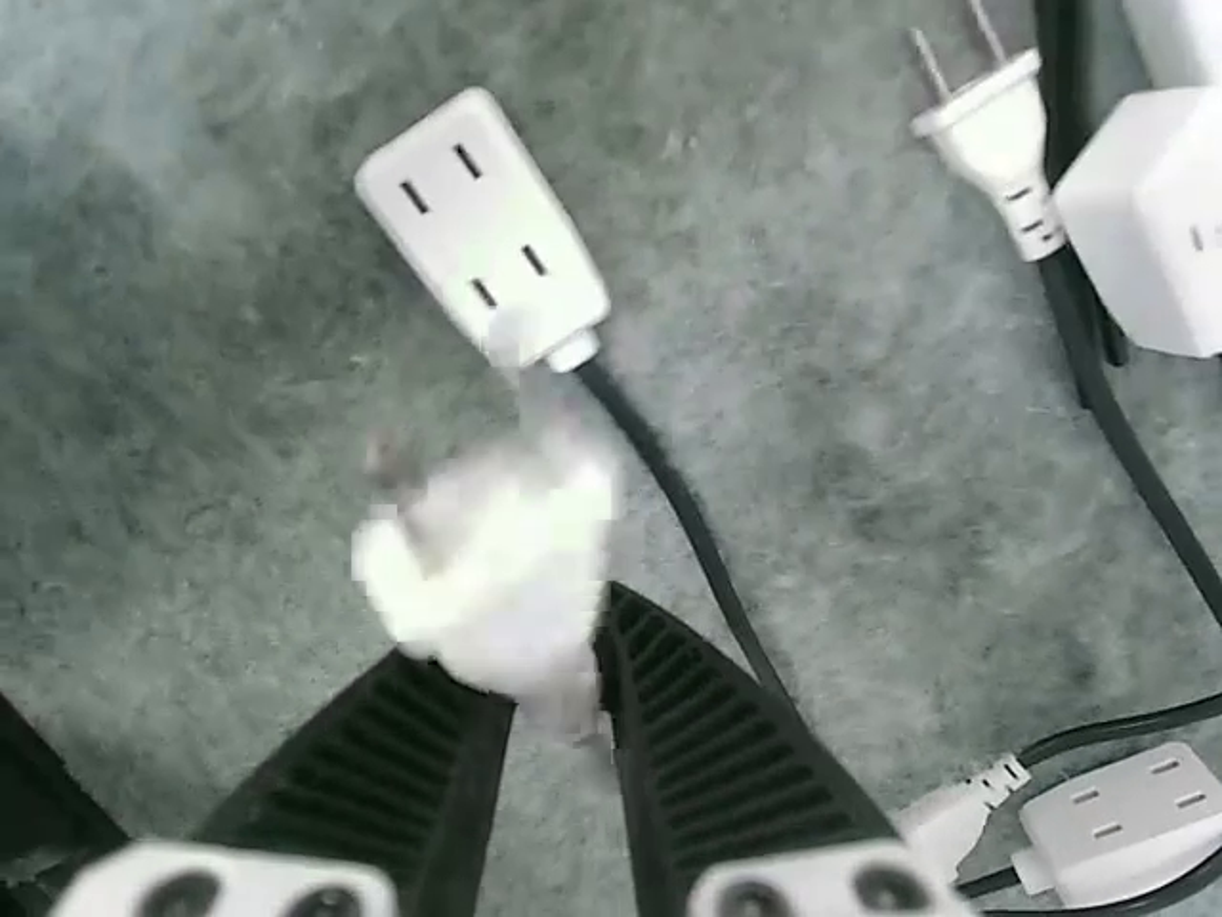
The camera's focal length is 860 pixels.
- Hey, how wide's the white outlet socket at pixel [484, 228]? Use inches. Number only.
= 1.2
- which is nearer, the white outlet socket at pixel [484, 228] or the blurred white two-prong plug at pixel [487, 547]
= blurred white two-prong plug
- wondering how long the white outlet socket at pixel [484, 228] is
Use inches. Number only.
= 2.2
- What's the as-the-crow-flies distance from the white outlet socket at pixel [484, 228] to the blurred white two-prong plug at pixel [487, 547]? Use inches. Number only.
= 3.1
